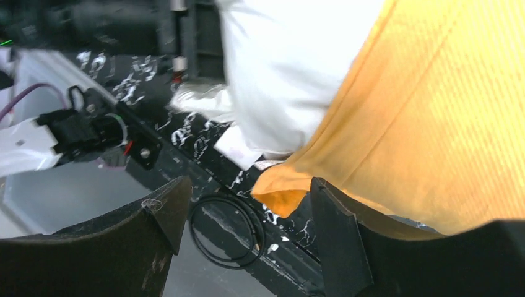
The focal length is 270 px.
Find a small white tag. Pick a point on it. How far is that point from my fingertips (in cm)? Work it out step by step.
Where the fingertips would meet: pixel (248, 183), depth ≈ 14.9 cm
Small white tag: pixel (230, 145), depth ≈ 31.7 cm
Ahead = object depth − fingertip depth = 31.7 − 14.9 = 16.8 cm
Right of the fingertips ≈ -3.0 cm
Down from the fingertips ≈ -2.4 cm
Total distance = √(ahead² + right² + down²) = √(16.8² + (-3.0)² + (-2.4)²) = 17.2 cm
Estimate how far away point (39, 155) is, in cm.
37.8
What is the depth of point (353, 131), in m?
0.169
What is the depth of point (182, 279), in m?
0.592
